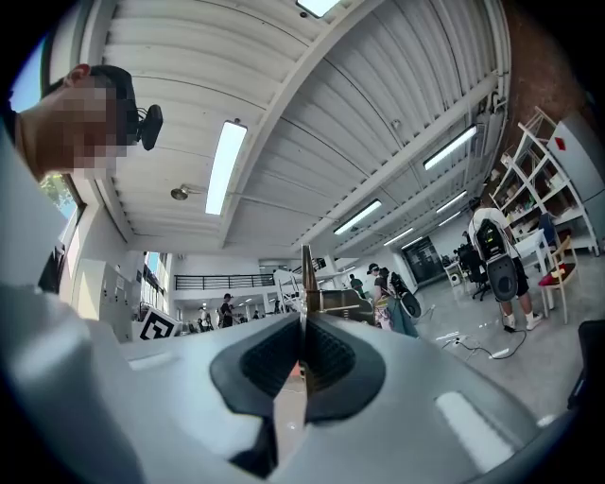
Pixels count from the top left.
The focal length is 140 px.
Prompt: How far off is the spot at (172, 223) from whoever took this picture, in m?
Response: It's 1.94 m away.

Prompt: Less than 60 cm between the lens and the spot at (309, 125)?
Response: no

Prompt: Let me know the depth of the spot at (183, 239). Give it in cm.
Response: Depth: 228 cm.

